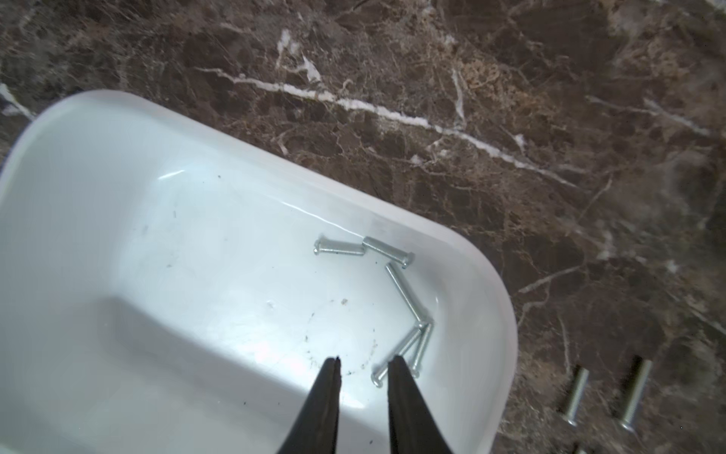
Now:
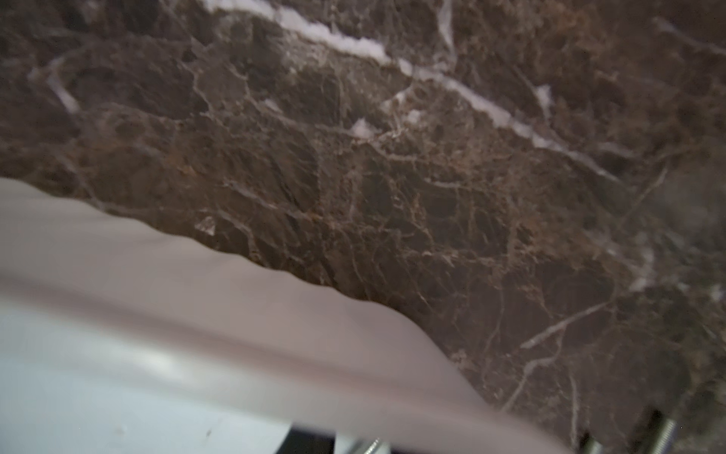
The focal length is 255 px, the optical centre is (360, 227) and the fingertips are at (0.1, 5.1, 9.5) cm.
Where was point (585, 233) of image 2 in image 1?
[557, 219]
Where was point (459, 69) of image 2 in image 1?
[468, 128]
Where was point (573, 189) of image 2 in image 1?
[545, 191]
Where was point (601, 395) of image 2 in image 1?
[586, 336]
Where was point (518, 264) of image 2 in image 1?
[512, 236]
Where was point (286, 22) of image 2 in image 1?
[380, 112]
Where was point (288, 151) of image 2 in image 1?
[378, 171]
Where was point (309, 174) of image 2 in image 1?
[388, 182]
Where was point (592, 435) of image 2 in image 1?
[582, 367]
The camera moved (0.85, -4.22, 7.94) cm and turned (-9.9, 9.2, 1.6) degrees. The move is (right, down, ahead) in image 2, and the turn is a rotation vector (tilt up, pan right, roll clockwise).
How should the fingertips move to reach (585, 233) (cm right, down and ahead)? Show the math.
Match in image 1: (557, 219)
Lens distortion: small
With the camera's turn undone = (557, 219) rotated by (9.9, -9.2, -1.6) degrees = (501, 173)
Disparity in x = 501 - 585 = -84 px
Pixels from centre = 501 - 360 = 141 px
Depth = (focal length * move right - pixels from centre * move ahead) / disparity = (255 * 0.85 - 141 * 7.94) / (-84) = (216.75 - 1119.54) / (-84) = -902.79 / (-84) = 10.7 cm
Right of the camera = (x - centre x) * depth / focal length = (585 - 360) * 10.7 / 255 = 9.4 cm
Down from the camera = (y - centre y) * depth / focal length = (233 - 227) * 10.7 / 255 = 0.3 cm
Offset = (right, down, depth) - fingertips = (9.4, 0.3, 10.7) - (0.1, 5.1, 9.5) = (9.3, -4.8, 1.2) cm
Would closing now pinch that exact spot? no
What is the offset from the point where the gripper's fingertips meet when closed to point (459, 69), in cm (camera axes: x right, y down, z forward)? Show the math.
Match in image 1: (468, 128)
Lens distortion: small
With the camera's turn undone = (468, 128) rotated by (9.9, -9.2, -1.6) degrees = (426, 78)
Disparity in x = 426 - 459 = -33 px
Pixels from centre = 426 - 360 = 66 px
Depth = (focal length * move right - pixels from centre * move ahead) / disparity = (255 * 0.85 - 66 * 7.94) / (-33) = (216.75 - 524.04) / (-33) = -307.29 / (-33) = 9.3 cm
Right of the camera ≈ 3.6 cm
Down from the camera ≈ -5.4 cm
Offset = (right, down, depth) - fingertips = (3.6, -5.4, 9.3) - (0.1, 5.1, 9.5) = (3.5, -10.5, -0.2) cm
Would closing now pinch that exact spot? no
